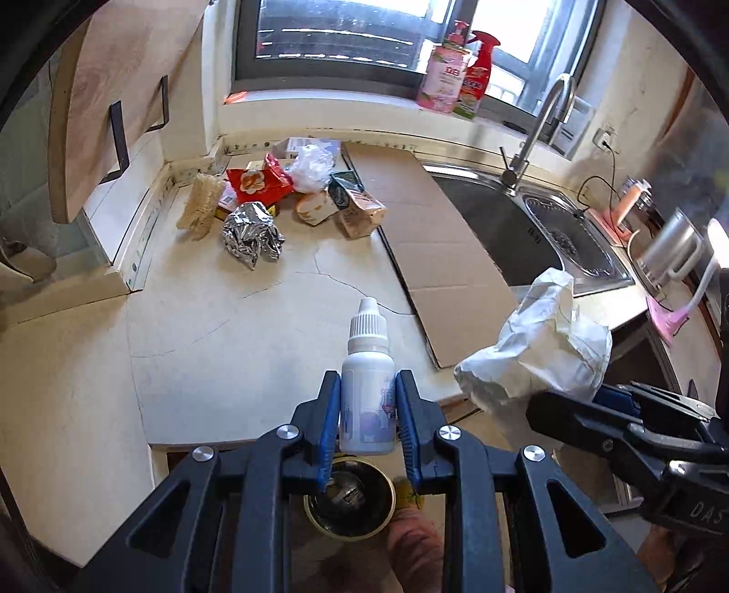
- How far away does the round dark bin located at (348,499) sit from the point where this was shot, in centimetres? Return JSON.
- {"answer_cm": 77.3}
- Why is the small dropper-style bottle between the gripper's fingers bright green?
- The bottle isn't green; it is white.
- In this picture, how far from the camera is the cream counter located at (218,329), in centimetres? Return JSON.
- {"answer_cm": 26.1}
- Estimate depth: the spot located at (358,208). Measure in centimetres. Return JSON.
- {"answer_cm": 33.9}
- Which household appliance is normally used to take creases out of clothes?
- An iron
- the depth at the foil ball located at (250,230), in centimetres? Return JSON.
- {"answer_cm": 29.6}
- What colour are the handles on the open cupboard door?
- Black
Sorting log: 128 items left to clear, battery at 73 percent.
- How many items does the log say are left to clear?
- 128 items
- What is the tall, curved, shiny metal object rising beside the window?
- It is a kitchen tap.
